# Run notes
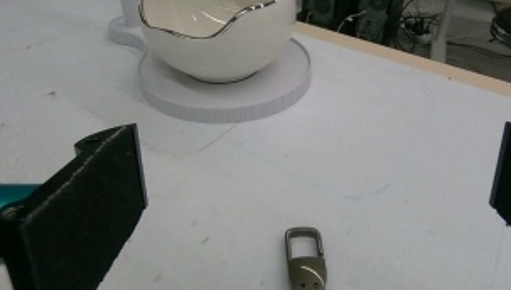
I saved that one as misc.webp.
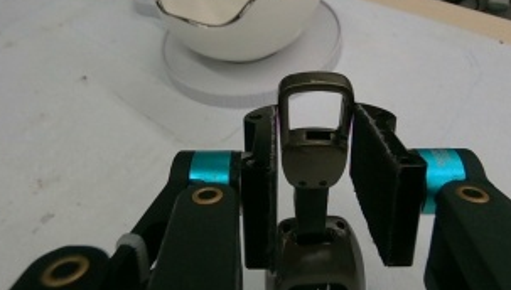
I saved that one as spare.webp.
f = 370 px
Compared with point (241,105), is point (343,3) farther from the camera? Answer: Yes
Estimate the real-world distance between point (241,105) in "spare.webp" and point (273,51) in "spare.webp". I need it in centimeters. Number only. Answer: 5.0
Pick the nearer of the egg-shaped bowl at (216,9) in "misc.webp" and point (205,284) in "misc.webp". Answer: point (205,284) in "misc.webp"
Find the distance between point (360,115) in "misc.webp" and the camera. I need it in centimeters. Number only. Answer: 31.4
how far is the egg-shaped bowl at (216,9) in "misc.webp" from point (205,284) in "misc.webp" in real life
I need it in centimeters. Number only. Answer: 26.1
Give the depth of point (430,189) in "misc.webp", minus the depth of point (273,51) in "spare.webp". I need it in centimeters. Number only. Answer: -4.1
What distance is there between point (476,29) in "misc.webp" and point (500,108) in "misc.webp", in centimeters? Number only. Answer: 204.9
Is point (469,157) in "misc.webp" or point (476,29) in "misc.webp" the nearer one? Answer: point (469,157) in "misc.webp"
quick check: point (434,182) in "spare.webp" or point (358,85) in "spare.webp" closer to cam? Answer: point (434,182) in "spare.webp"
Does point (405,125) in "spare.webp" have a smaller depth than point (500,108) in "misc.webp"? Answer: Yes
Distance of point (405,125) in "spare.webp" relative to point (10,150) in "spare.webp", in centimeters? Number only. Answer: 30.8
